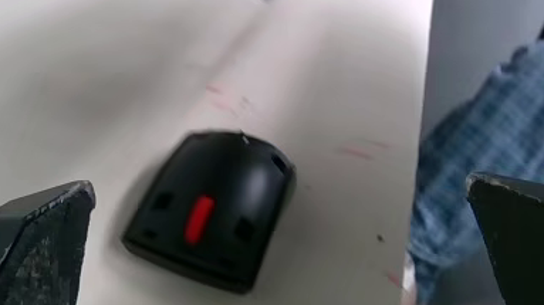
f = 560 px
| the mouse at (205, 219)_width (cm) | 5.5 |
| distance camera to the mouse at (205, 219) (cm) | 22.2 |
